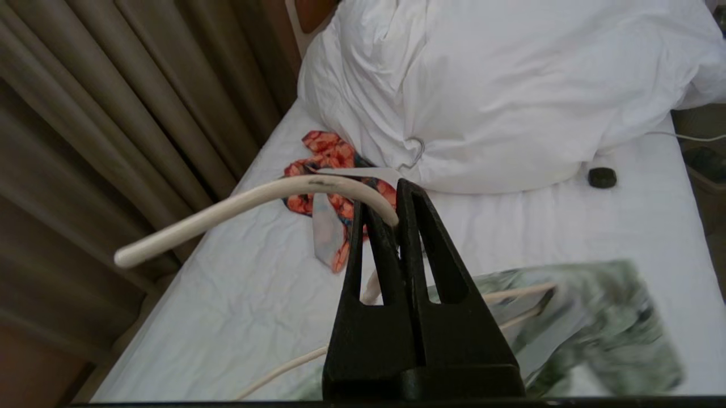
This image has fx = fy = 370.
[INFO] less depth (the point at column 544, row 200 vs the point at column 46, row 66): the point at column 544, row 200
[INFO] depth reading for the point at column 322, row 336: 31 inches
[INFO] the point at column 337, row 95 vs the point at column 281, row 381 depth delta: 14 inches
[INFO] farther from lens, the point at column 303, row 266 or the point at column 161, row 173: the point at column 161, row 173
